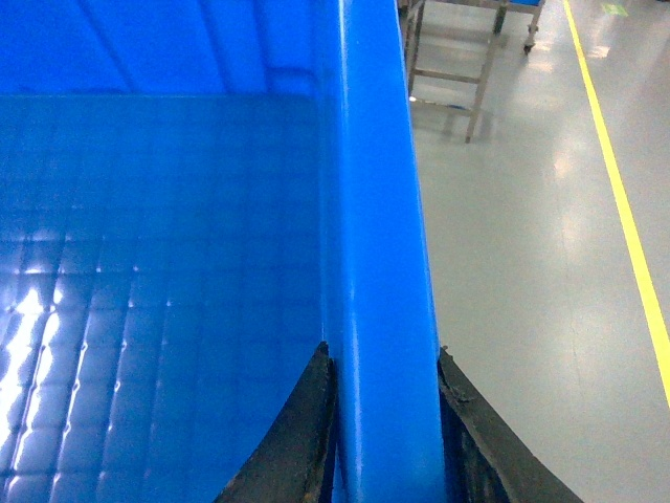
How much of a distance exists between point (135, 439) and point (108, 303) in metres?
0.075

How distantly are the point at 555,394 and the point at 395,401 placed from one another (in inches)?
54.30

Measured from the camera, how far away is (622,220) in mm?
1691

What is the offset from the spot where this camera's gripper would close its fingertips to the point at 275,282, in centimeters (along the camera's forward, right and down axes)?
(13.6, -4.7, -1.0)

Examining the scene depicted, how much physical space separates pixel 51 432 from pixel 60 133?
17.9cm

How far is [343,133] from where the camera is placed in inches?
3.54

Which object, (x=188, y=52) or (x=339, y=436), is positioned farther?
(x=188, y=52)

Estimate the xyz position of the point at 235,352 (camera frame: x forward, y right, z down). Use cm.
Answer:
(22.2, -5.7, 4.9)

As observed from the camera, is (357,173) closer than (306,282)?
Yes

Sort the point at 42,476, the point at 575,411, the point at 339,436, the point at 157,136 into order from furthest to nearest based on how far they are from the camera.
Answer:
1. the point at 575,411
2. the point at 157,136
3. the point at 42,476
4. the point at 339,436

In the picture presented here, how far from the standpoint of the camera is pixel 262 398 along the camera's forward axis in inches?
8.44

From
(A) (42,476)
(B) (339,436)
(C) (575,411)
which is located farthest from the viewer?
(C) (575,411)

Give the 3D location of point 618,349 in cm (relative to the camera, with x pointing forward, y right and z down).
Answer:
(135.3, 89.1, 29.3)

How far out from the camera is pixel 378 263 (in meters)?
0.078

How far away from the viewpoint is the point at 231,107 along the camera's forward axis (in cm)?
26.9

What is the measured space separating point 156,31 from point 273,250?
15.4cm

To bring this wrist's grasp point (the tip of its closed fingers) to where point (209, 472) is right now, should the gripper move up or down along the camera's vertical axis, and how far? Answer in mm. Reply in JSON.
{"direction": "down", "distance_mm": 80}

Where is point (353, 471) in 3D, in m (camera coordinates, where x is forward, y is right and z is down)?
(0.067, 0.002, 0.034)

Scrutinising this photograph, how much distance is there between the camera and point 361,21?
100 mm

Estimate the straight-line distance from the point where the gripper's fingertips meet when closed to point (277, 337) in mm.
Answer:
134

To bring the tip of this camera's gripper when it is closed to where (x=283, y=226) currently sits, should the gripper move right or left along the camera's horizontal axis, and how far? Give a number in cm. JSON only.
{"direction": "left", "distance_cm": 4.4}

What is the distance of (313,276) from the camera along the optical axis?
9.46 inches

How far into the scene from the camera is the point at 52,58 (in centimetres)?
25.3

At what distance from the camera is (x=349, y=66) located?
0.298 feet

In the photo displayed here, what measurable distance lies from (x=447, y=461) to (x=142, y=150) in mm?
262

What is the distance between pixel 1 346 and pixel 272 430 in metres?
0.229
